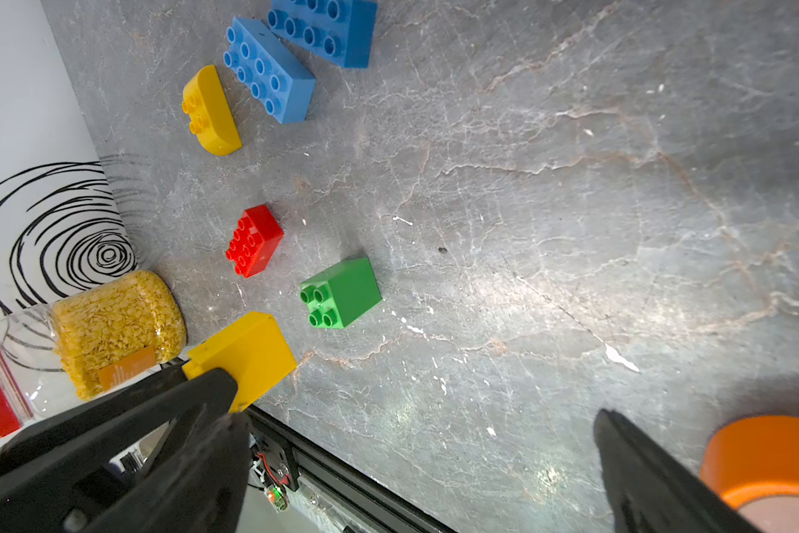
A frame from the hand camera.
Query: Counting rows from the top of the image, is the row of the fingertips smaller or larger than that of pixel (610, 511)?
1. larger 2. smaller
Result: 2
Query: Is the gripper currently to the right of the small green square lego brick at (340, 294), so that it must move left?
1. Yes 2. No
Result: 1
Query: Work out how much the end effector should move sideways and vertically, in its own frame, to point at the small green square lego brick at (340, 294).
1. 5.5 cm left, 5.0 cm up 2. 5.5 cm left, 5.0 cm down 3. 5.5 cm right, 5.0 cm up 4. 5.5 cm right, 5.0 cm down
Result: 2
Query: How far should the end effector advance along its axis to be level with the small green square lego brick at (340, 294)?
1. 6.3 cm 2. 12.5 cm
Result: 2
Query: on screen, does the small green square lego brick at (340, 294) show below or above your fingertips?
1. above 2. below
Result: 1
